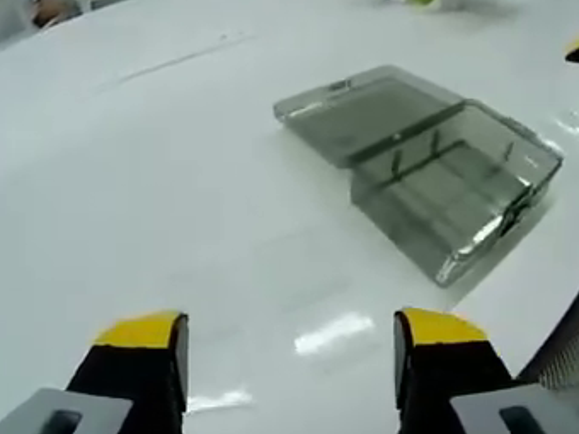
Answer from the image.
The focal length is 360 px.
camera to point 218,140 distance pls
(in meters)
Point 218,140 sits about 0.359 meters away.
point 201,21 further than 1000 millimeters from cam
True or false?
False
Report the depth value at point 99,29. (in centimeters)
68.0 centimeters or so.
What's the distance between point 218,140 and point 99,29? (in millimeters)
It comes to 609 millimeters.
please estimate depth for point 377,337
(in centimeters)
It's 21.7 centimeters away.
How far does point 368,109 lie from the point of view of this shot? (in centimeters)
Its depth is about 33.1 centimeters.
